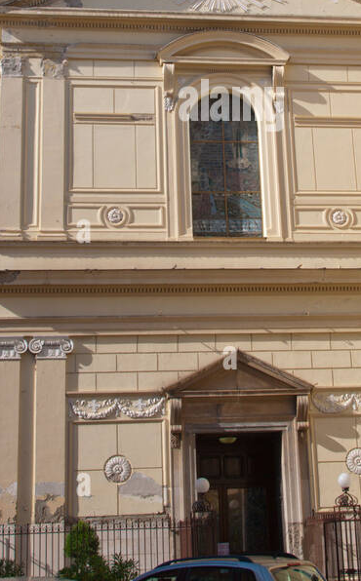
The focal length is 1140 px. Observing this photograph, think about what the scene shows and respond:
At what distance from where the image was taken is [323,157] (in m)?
25.4

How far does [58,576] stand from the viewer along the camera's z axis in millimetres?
22009

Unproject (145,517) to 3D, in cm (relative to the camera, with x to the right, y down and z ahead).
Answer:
(-66, 441, 2306)

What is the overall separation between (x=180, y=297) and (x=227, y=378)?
195 centimetres

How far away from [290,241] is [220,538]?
6.34 metres

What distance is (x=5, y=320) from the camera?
929 inches

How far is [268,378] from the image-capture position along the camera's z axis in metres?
23.8

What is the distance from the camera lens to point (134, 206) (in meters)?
24.7

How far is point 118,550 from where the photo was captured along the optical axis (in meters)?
22.8

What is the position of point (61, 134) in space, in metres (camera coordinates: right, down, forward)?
(-2.60, -3.42, 24.78)

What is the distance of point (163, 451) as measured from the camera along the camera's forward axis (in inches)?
925

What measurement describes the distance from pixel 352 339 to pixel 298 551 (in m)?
4.49

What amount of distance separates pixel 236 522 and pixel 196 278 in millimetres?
5138

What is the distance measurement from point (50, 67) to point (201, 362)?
737cm

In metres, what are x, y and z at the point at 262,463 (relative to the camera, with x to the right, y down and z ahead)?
(1.75, 3.62, 24.56)

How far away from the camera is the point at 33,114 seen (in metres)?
24.9

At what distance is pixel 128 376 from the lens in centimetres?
2378

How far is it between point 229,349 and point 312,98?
6.22 metres
